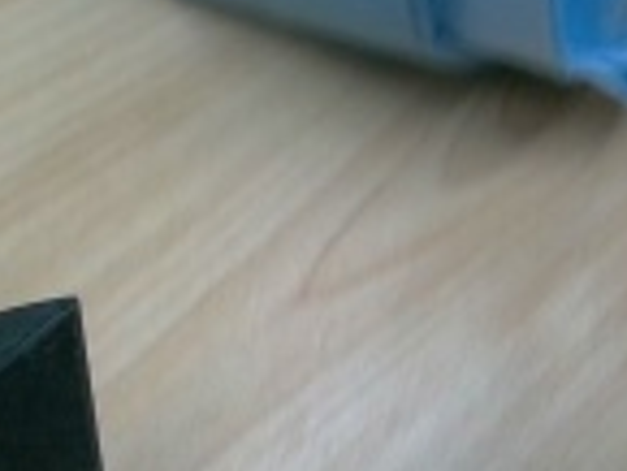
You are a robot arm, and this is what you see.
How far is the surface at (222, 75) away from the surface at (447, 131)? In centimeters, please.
4.4
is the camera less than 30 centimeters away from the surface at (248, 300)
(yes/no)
Yes.
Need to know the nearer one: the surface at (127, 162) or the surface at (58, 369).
surface at (58, 369)
